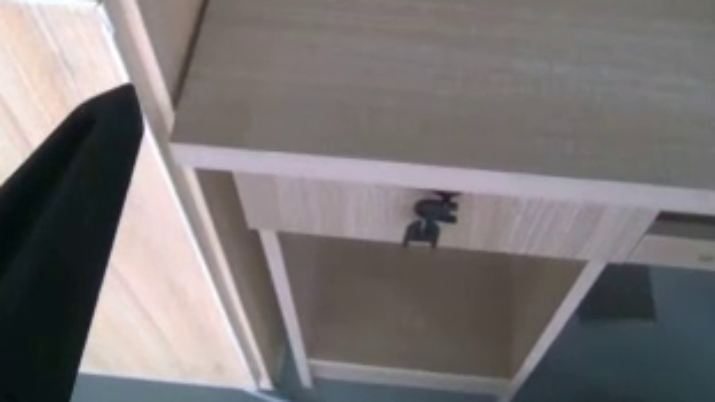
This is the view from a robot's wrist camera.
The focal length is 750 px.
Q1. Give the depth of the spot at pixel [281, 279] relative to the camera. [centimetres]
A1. About 71.0 cm

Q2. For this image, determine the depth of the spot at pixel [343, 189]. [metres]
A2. About 0.487 m

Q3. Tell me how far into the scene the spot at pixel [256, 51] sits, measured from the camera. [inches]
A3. About 18.8 in

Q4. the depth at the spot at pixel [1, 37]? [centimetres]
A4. About 38.6 cm

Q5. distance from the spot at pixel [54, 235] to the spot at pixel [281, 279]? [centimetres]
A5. About 61.6 cm

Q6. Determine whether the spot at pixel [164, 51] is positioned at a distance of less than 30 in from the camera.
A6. Yes

